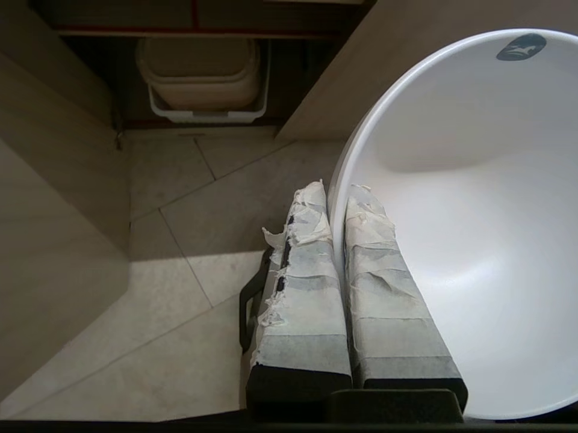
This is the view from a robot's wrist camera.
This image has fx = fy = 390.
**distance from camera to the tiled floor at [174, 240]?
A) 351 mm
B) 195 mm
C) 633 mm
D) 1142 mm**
D)

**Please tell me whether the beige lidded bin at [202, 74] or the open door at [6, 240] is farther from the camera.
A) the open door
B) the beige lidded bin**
B)

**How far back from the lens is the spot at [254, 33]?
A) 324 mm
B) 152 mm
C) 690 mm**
C)

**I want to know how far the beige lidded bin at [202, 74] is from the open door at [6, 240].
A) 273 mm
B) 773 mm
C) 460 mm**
C)

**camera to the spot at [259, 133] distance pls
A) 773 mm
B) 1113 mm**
B)

